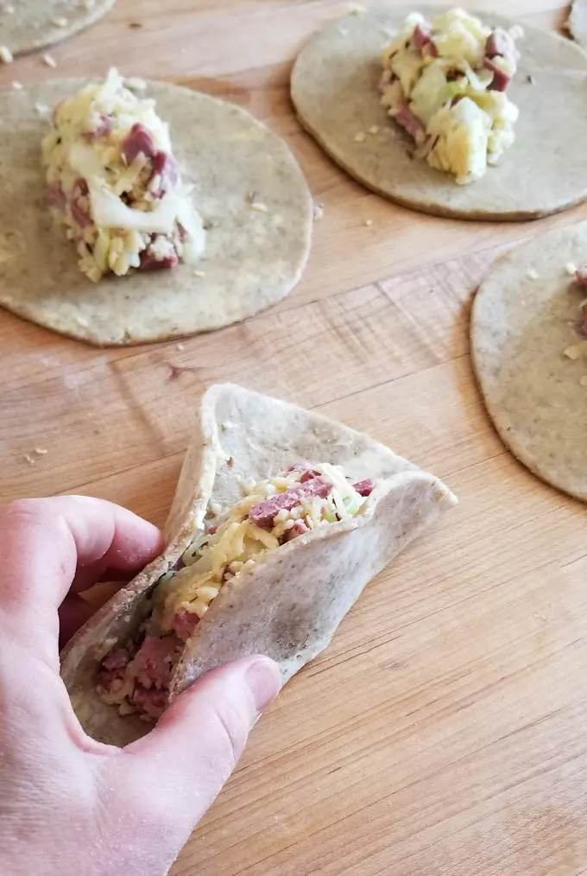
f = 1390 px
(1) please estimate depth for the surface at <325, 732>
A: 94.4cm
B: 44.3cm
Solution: B
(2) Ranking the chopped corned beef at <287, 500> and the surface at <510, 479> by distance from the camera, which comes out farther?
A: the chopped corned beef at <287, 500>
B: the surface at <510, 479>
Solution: B
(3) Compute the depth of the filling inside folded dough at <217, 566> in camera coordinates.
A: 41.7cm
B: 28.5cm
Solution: A
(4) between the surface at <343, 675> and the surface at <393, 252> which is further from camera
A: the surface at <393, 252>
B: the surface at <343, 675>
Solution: A
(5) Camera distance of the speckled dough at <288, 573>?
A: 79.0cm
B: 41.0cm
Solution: B
